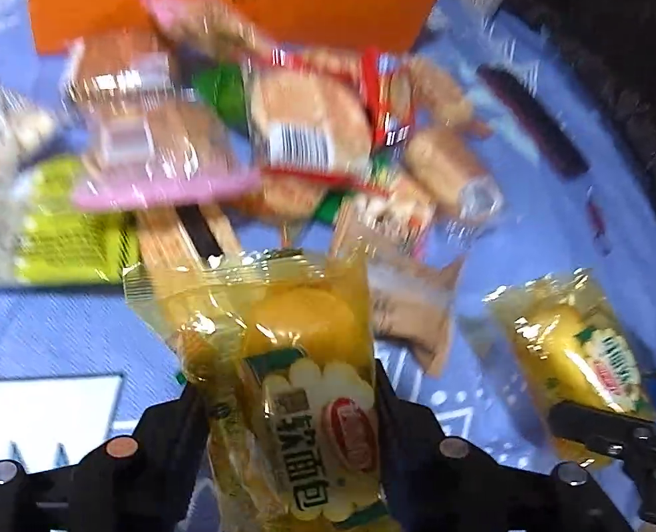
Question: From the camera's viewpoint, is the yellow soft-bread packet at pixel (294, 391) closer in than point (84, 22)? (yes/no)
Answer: yes

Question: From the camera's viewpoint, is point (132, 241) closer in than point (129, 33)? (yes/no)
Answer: yes

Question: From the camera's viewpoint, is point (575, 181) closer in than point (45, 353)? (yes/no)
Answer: no

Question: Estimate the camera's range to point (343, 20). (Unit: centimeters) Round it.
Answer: Approximately 31 cm.

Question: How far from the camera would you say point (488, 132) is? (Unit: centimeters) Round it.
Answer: I'd estimate 33 cm.

